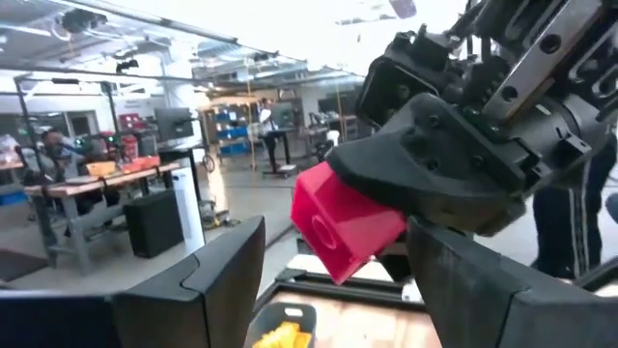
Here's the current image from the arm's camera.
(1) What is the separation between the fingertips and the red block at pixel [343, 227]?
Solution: 0.2 cm
